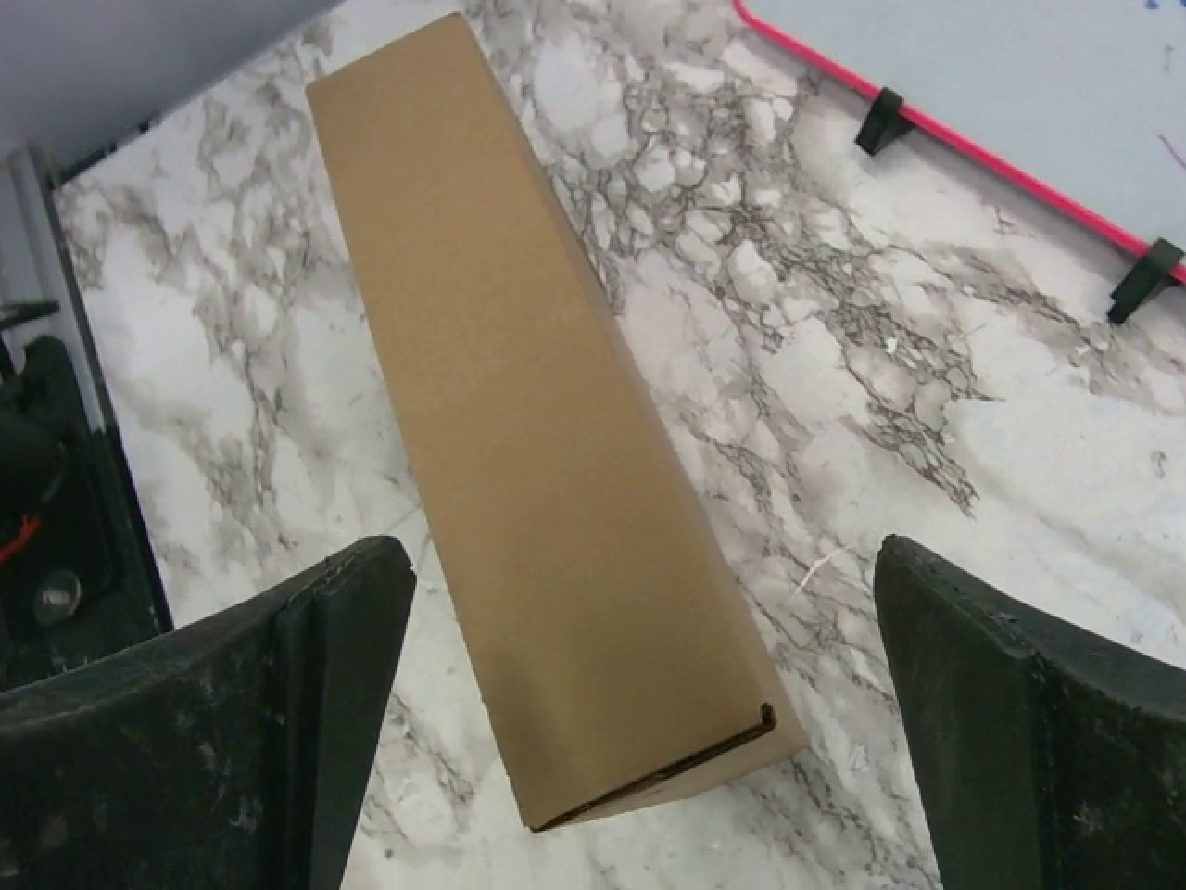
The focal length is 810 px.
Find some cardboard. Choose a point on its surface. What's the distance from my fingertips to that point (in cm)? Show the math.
Where the fingertips would meet: at (640, 552), depth ≈ 14.9 cm
Cardboard: at (621, 666), depth ≈ 18.7 cm
Forward = object depth - fingertip depth = 18.7 - 14.9 = 3.8 cm
Right of the fingertips ≈ -0.6 cm
Down from the fingertips ≈ 3.2 cm
Distance = sqrt(forward^2 + right^2 + down^2) = sqrt(3.8^2 + (-0.6)^2 + 3.2^2) = 5.0 cm
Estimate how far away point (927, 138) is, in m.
0.43
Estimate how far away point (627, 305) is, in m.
0.44
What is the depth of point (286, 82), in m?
0.57
